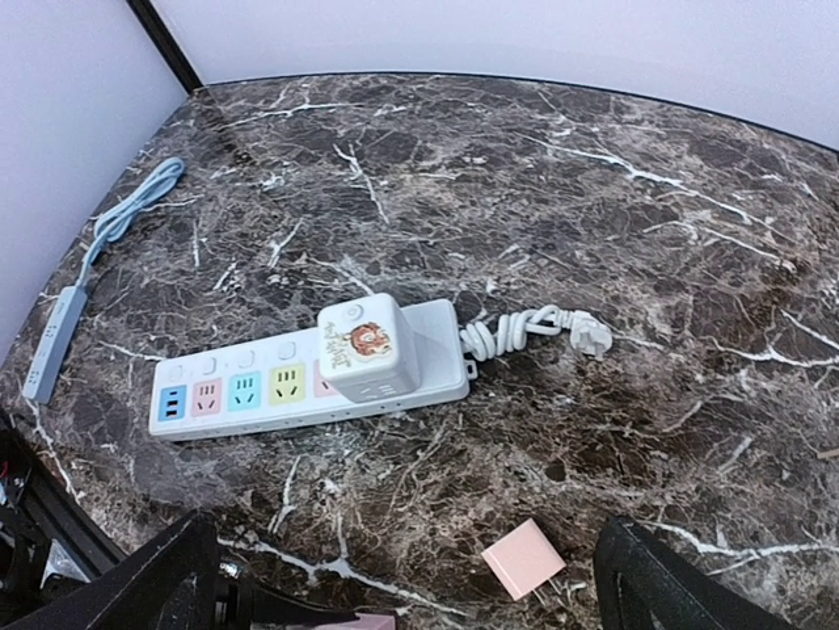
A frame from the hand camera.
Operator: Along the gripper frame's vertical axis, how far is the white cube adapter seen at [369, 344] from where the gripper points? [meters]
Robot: 0.054 m down
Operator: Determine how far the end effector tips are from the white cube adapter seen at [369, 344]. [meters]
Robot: 0.201 m
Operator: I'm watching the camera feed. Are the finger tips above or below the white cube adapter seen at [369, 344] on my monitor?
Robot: below
